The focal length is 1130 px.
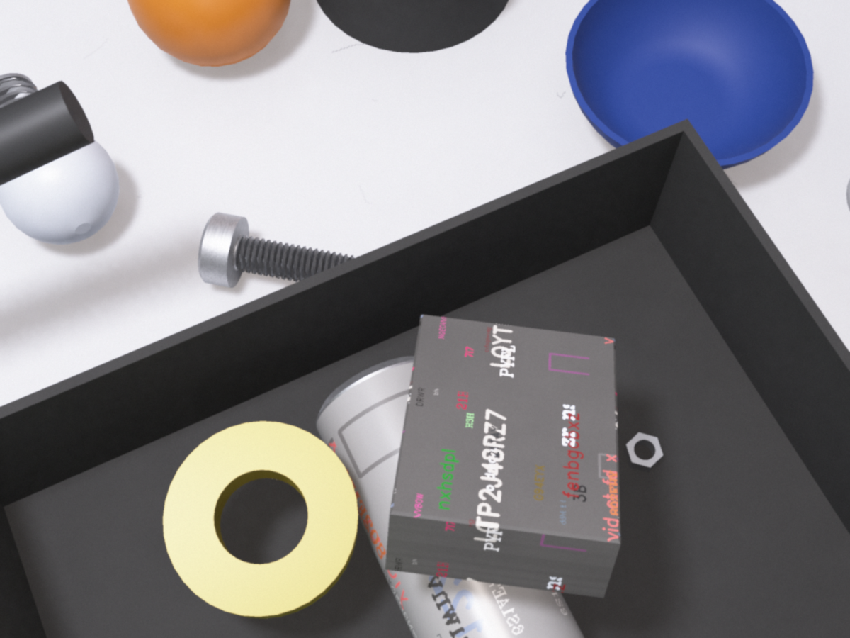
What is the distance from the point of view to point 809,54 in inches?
19.55

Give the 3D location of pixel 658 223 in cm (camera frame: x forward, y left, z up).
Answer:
(48.5, -10.0, 4.1)

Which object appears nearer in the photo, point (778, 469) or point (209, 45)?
point (778, 469)

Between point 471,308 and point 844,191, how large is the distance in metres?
0.18

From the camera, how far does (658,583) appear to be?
0.43 metres

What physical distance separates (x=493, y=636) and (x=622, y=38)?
11.48 inches

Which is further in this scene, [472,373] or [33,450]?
[33,450]

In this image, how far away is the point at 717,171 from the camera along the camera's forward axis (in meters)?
0.42

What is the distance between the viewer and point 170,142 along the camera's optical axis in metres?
0.52

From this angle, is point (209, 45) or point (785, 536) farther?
point (209, 45)

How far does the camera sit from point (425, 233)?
410 millimetres

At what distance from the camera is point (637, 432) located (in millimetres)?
454

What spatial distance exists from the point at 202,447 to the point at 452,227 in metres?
0.12

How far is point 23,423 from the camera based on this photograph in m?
0.39

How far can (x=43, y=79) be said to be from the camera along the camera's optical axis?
531 millimetres

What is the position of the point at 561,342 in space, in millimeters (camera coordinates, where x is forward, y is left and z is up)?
(386, -47, -8)

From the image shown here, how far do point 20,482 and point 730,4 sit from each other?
37.1cm
